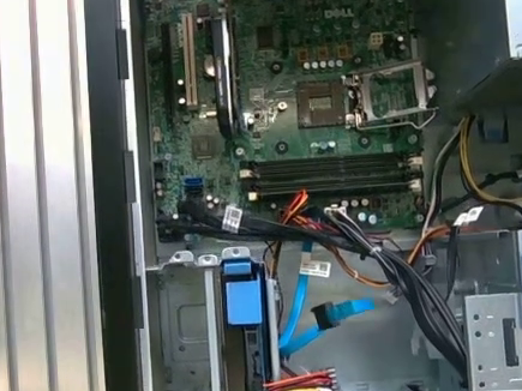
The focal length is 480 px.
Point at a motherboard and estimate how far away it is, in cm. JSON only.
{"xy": [287, 79], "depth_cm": 43.6}
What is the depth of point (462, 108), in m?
0.389
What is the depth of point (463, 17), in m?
0.345
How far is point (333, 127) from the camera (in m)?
0.434
